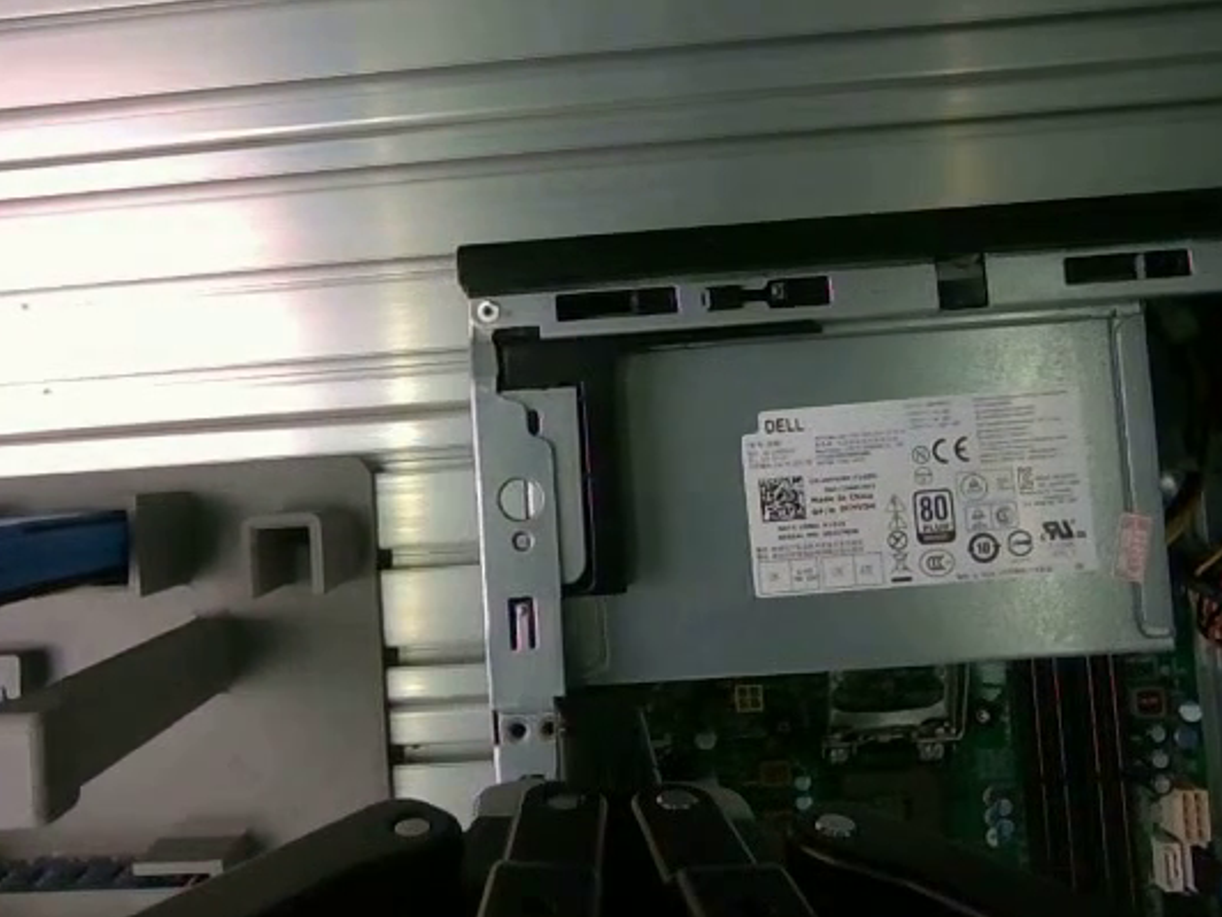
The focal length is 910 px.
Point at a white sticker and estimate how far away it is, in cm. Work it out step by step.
Location: (936, 490)
Edges: (747, 506), (1088, 478)
Size in pixels = √((1088 − 747)² + (506 − 478)²) = 342 px
Actual size ≈ 7.8 cm
Distance = focal length × actual size ÷ size in pixels = 910 × 7.8 ÷ 342 = 20.8 cm
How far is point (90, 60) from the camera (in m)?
0.39
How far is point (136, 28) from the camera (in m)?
0.39
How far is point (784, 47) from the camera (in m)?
0.37
